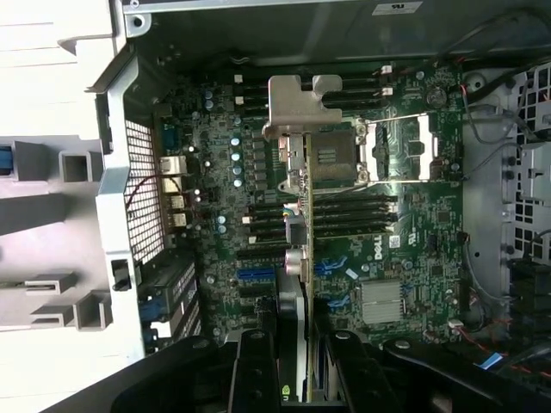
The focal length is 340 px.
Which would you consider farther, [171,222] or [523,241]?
[523,241]

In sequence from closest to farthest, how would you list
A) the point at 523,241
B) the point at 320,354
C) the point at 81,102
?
1. the point at 320,354
2. the point at 81,102
3. the point at 523,241

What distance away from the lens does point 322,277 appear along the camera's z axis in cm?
36.2

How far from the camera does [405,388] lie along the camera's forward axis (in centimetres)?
9.7

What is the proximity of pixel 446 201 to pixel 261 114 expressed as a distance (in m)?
0.214

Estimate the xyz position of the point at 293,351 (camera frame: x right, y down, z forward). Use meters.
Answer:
(0.007, 0.055, 0.132)

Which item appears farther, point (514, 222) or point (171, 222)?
point (514, 222)

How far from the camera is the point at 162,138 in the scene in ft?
1.075

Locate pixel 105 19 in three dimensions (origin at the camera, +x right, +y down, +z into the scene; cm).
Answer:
(-9.4, -10.6, 18.6)

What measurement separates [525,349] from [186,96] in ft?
1.318

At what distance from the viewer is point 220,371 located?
0.096 m

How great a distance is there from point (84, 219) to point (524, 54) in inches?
19.16

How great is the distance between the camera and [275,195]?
0.349m

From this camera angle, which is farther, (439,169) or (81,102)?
(439,169)

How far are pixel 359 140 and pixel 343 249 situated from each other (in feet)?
0.375

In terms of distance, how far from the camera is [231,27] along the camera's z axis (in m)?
0.237

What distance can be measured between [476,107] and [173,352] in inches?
15.31

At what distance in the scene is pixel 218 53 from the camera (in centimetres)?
29.0

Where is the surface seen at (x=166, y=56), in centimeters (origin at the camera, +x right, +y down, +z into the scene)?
(-8.5, -12.2, 26.6)

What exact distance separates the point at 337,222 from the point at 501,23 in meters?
0.211

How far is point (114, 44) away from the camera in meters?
0.190

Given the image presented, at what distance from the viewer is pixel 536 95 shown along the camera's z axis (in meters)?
0.329

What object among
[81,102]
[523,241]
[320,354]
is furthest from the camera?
[523,241]
